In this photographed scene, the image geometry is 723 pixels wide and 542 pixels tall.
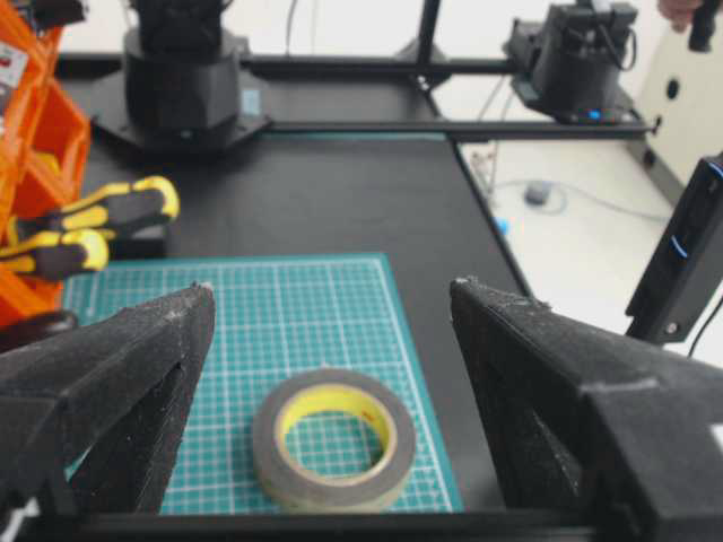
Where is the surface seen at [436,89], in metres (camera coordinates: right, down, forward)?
(0.128, -0.255, 1.036)

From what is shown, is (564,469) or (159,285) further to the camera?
(159,285)

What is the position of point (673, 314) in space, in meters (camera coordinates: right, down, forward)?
(0.216, 0.032, 0.475)

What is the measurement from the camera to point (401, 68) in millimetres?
967

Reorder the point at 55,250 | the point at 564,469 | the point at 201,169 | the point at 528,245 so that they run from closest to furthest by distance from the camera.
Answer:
the point at 564,469, the point at 55,250, the point at 201,169, the point at 528,245

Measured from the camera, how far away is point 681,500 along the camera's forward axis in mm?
82

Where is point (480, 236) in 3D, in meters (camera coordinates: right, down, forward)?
(0.138, -0.031, 0.746)

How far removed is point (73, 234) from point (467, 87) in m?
0.78

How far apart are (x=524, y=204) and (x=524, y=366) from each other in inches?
84.73

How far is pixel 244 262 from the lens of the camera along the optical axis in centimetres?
67.6

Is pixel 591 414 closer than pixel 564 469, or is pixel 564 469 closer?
pixel 591 414

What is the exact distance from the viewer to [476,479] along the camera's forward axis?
20.90 inches

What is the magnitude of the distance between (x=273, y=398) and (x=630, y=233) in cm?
186.8

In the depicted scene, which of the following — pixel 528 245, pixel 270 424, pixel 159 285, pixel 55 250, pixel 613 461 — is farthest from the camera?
pixel 528 245

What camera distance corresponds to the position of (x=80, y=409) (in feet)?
0.32

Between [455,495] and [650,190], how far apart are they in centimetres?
208.3

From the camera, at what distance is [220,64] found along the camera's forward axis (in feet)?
2.52

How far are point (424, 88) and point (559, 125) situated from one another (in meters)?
0.18

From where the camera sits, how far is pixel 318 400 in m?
0.55

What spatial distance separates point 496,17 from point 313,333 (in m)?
1.68

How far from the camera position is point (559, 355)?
0.350 feet

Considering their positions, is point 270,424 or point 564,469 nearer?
point 564,469

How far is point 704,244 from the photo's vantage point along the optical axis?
0.43m
